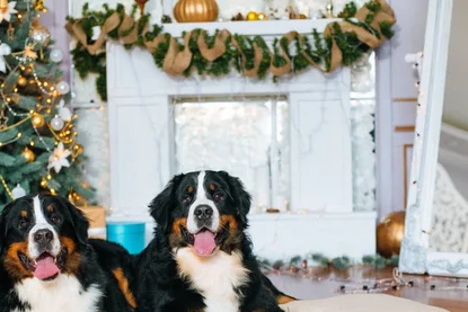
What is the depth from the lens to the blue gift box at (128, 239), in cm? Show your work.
Edges: (106, 237), (145, 237)
Real size across the line of sight ≈ 29.4 cm
Apparent size = 145 − 106 = 39 px
Focal length ≈ 850 px
Depth = focal length × real size ÷ apparent size = 850 × 29.4 ÷ 39 = 640.8 cm
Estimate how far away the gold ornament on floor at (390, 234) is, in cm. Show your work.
Edges: (391, 212), (388, 258)
Real size across the line of sight ≈ 36.0 cm
Apparent size = √((391 − 388)² + (258 − 212)²) = 46 px
Depth = focal length × real size ÷ apparent size = 850 × 36.0 ÷ 46 = 665.2 cm
